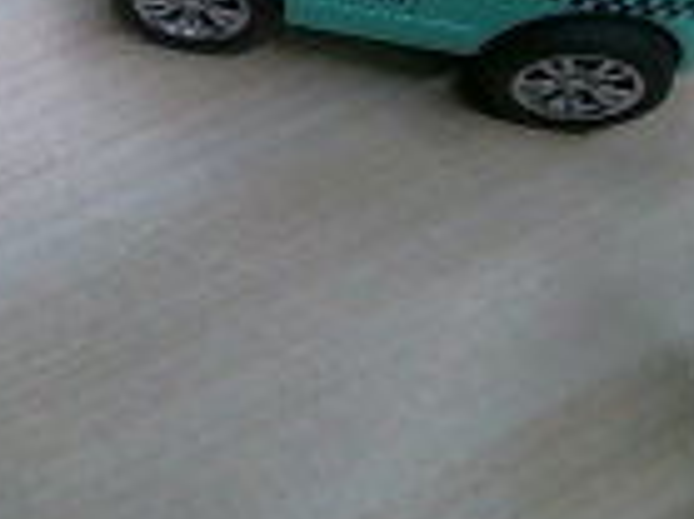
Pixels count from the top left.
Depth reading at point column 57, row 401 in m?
0.098

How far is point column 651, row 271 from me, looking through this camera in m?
0.114

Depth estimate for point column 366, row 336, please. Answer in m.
0.106

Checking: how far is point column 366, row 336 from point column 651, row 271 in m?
0.029

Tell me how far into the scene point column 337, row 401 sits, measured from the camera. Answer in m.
0.103

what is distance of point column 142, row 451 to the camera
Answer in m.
0.098

